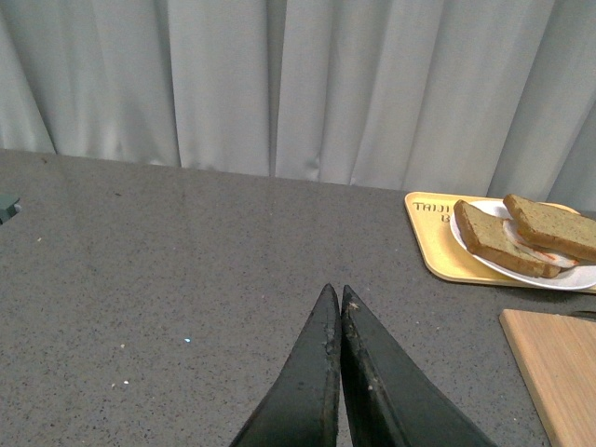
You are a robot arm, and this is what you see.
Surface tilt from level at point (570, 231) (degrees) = 9
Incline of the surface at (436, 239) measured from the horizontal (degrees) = 2
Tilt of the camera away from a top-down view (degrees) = 57
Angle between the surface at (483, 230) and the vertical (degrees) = 74
